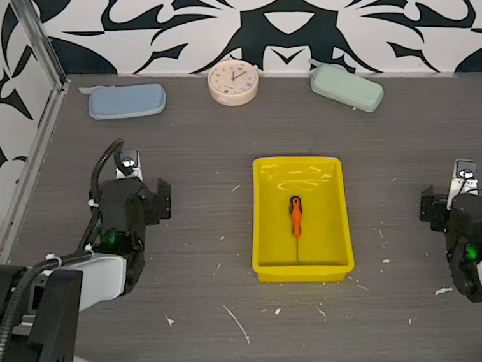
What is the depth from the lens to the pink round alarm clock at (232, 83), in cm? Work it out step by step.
Opposite edges: (207, 83), (258, 83)
True span ~ 12.6 cm
Span in the image = 258 - 207 = 51 px
Focal length ~ 480 px
Depth = focal length * true span / span in the image = 480 * 12.6 / 51 = 118.6 cm
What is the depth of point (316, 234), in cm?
94.5
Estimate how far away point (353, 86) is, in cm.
119.7
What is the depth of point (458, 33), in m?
1.188
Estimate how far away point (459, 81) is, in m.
1.257
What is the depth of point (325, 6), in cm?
113.3
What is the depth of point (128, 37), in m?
1.186
